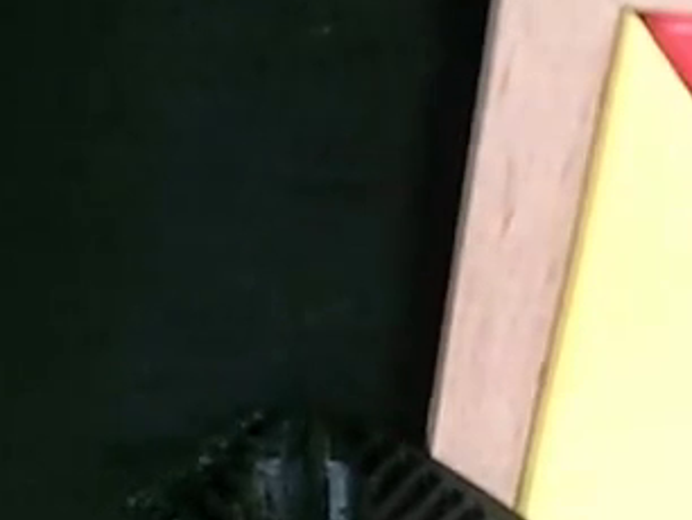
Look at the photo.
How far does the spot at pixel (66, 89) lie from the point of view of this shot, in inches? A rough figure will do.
4 inches
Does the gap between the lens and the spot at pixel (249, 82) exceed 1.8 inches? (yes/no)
Yes
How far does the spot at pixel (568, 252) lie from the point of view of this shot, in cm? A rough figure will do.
11 centimetres
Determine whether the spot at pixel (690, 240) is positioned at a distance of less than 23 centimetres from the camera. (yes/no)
Yes
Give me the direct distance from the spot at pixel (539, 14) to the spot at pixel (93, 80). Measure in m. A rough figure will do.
0.04 metres
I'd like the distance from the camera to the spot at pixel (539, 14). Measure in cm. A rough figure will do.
10 centimetres
